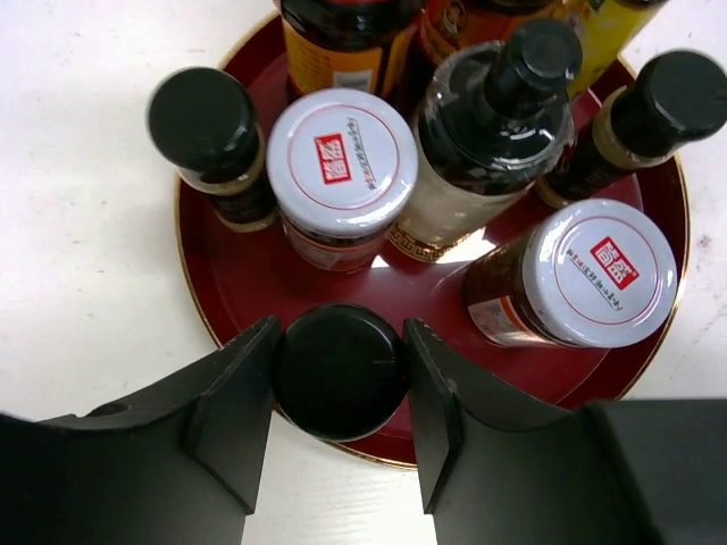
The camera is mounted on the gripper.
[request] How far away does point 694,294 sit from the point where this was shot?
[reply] approximately 283 millimetres
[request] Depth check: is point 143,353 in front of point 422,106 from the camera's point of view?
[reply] no
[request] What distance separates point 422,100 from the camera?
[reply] approximately 179 millimetres
